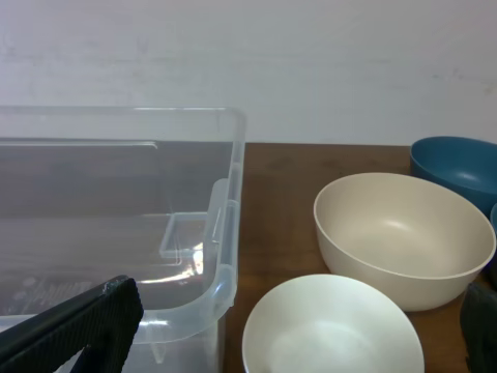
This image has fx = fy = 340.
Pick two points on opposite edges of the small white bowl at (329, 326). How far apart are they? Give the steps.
Actual span ~ 11.8 cm
Edges: (245, 323), (411, 323)
Apparent span = 411 - 245 = 166 px
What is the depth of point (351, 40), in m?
0.530
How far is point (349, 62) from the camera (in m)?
0.547
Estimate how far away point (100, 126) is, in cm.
34.7
